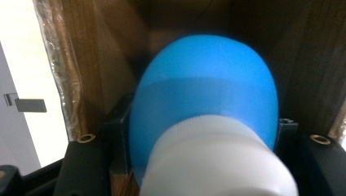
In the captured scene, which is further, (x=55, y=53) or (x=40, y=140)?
(x=40, y=140)

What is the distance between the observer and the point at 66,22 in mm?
60

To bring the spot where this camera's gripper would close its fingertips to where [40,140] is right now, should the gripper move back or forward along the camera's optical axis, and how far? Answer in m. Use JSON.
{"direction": "forward", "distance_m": 0.182}

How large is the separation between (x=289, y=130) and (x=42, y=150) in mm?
364

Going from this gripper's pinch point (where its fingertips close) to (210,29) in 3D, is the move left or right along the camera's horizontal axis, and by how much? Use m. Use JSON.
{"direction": "right", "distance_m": 0.036}

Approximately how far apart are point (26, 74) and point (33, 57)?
30 mm

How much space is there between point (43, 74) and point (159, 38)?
0.585ft

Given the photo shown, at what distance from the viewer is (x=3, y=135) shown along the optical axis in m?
0.63

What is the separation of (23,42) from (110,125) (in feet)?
0.84

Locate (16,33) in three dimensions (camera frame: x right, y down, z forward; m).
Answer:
(-0.209, -0.087, 0.235)

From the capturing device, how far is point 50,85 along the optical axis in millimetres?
258

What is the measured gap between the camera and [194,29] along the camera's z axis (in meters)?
0.21

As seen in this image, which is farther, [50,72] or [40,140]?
[40,140]

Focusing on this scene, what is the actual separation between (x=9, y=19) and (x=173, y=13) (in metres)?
0.21

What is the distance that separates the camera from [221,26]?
0.21 meters

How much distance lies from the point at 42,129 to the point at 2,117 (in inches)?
19.42

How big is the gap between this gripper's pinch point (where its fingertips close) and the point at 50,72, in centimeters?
23.4

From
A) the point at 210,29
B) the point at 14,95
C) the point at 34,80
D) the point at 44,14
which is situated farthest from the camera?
the point at 14,95

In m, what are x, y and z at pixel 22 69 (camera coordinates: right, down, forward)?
(-0.217, -0.042, 0.252)

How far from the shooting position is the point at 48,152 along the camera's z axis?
0.30 m

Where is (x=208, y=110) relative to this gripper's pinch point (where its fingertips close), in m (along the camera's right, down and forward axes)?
(0.004, -0.003, -0.047)

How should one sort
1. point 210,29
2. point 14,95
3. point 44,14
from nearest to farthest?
point 44,14, point 210,29, point 14,95

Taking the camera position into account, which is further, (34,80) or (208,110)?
(34,80)

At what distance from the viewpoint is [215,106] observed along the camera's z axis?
0.07 metres

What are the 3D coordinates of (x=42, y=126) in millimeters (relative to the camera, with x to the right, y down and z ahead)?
(-212, 47, 285)

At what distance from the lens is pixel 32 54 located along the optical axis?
0.799 ft

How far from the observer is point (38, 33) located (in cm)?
23.3
